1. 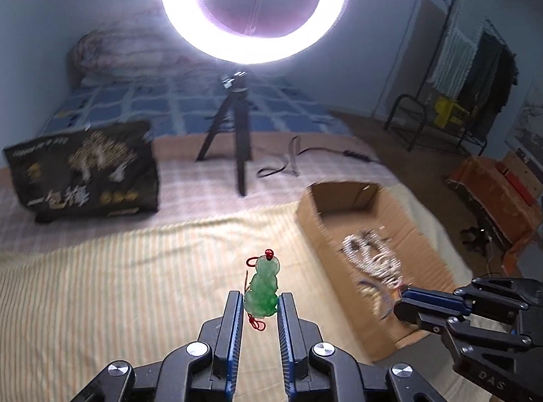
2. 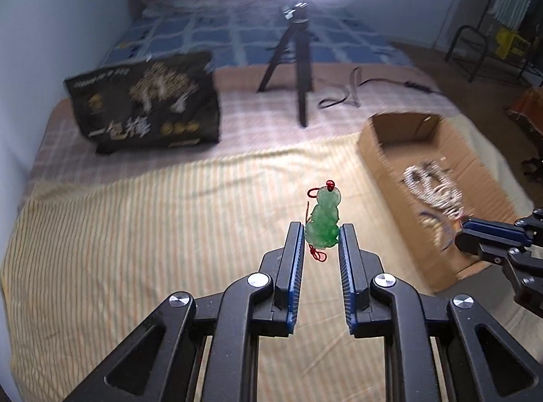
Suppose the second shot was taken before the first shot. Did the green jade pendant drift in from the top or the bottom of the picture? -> the top
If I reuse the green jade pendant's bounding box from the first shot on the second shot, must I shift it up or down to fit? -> up
